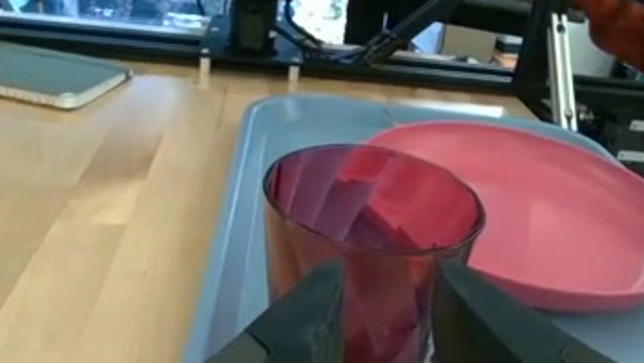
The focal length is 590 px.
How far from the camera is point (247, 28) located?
72.6cm

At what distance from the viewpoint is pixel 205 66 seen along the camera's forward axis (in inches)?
28.57

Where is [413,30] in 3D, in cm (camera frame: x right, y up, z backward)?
(11.6, 19.3, -75.1)

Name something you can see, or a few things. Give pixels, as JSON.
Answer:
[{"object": "cup", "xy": [371, 238]}]

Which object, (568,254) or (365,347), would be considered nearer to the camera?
(365,347)

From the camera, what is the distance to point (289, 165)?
261 mm

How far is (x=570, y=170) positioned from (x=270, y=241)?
39.0 centimetres

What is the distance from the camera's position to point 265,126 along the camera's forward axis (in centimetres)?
58.2

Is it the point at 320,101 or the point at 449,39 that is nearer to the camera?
the point at 320,101

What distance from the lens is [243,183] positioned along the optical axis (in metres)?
0.451

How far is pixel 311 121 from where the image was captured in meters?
0.619

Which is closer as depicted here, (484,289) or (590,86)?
(484,289)

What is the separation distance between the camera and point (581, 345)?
0.229ft

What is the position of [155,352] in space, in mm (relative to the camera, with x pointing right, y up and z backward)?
(-90, -93, -320)

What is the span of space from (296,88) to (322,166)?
458 millimetres

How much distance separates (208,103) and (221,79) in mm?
82

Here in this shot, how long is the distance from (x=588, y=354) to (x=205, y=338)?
0.836 feet

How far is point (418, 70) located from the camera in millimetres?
786
